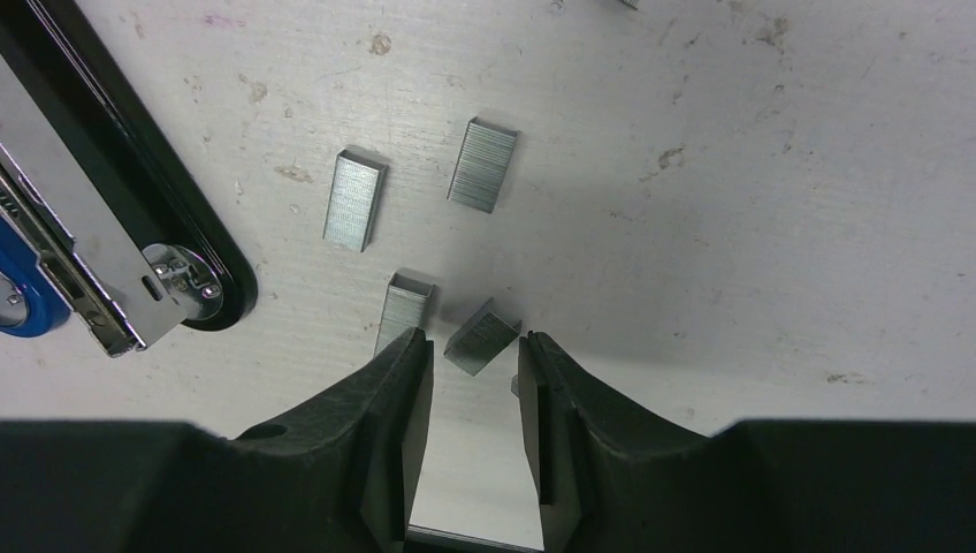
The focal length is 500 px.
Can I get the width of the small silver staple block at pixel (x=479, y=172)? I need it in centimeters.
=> About 1.2 centimeters across.
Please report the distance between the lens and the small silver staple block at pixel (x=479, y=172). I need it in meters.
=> The camera is 0.127 meters from the small silver staple block at pixel (x=479, y=172).
